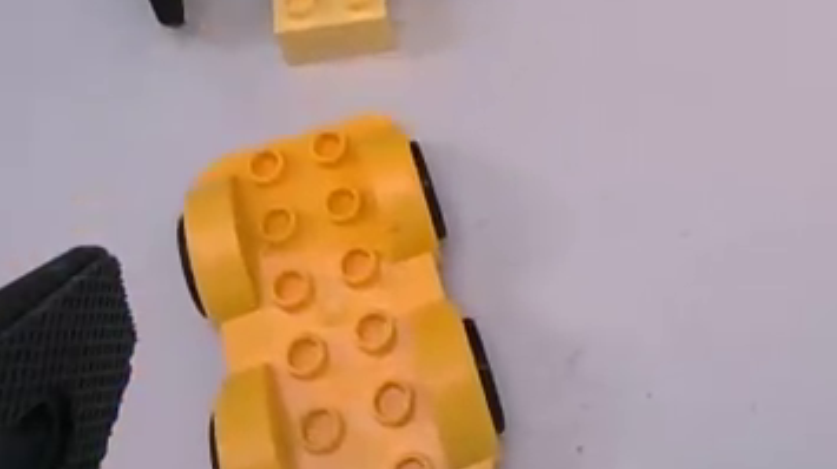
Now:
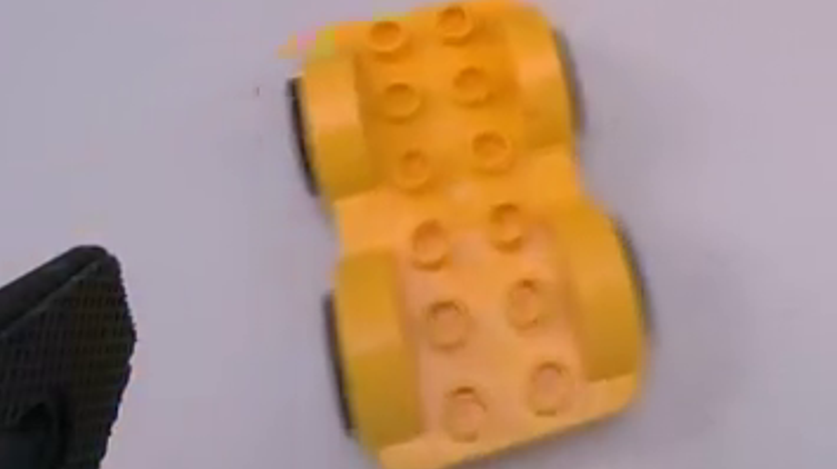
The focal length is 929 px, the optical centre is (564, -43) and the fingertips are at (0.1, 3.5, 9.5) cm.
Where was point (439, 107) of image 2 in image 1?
[313, 227]
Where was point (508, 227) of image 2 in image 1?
[374, 335]
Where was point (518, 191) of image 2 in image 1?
[384, 301]
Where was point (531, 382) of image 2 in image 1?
out of view
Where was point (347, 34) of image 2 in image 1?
[230, 167]
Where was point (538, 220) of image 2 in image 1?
[402, 326]
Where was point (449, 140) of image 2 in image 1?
[322, 258]
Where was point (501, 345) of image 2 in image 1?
[369, 444]
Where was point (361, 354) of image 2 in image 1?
[238, 468]
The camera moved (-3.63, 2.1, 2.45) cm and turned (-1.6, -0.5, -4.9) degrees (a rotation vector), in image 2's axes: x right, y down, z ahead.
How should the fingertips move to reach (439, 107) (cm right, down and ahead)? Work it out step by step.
In image 1: (313, 227)
Lens distortion: small
Corrected for the turn = (313, 227) rotated by (1.6, 0.5, 4.9) degrees = (303, 177)
Shift in x = 303 - 439 = -136 px
Pixels from centre = 303 - 564 = -261 px
Depth = (focal length * move right - pixels from centre * move ahead) / shift = (929 * (-3.63) - (-261) * 2.45) / (-136) = (-3372.27 - (-639.45)) / (-136) = -2732.82 / (-136) = 20.1 cm
Right of the camera = (x - centre x) * depth / focal length = (439 - 564) * 20.1 / 929 = -2.7 cm
Down from the camera = (y - centre y) * depth / focal length = (107 - (-43)) * 20.1 / 929 = 3.2 cm
Offset = (right, down, depth) - fingertips = (-2.7, 3.2, 20.1) - (0.1, 3.5, 9.5) = (-2.8, -0.3, 10.6) cm
Is that point where the fingertips would close? no
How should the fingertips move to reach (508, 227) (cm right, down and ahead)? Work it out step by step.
In image 1: (374, 335)
Lens distortion: small
Corrected for the turn = (374, 335) rotated by (1.6, 0.5, 4.9) degrees = (354, 287)
Shift in x = 354 - 508 = -154 px
Pixels from centre = 354 - 564 = -210 px
Depth = (focal length * move right - pixels from centre * move ahead) / shift = (929 * (-3.63) - (-210) * 2.45) / (-154) = (-3372.27 - (-514.5)) / (-154) = -2857.77 / (-154) = 18.6 cm
Right of the camera = (x - centre x) * depth / focal length = (508 - 564) * 18.6 / 929 = -1.1 cm
Down from the camera = (y - centre y) * depth / focal length = (227 - (-43)) * 18.6 / 929 = 5.4 cm
Offset = (right, down, depth) - fingertips = (-1.1, 5.4, 18.6) - (0.1, 3.5, 9.5) = (-1.2, 1.9, 9.1) cm
Is that point where the fingertips would close? no
